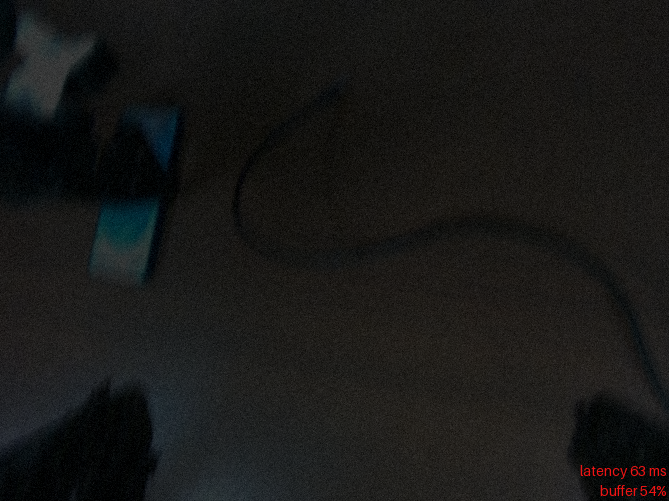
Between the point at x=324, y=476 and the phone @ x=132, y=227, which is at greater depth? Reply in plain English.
That would be the phone @ x=132, y=227.
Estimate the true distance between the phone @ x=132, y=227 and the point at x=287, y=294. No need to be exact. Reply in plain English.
My estimate is 17 cm.
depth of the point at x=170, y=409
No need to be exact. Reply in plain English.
Somewhere near 39 cm.
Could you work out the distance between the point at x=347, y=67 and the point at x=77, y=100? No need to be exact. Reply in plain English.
Around 31 cm.
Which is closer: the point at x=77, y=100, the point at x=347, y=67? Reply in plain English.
The point at x=347, y=67 sits closer.
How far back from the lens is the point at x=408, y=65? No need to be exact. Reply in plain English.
The depth is 34 cm.
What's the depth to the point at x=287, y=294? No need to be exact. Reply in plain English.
Roughly 36 cm.
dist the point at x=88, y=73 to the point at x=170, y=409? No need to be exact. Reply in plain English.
It's about 27 cm.
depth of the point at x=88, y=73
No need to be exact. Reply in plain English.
Roughly 36 cm from the viewpoint.
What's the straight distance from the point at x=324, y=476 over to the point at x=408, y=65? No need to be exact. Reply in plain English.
I get 31 cm.
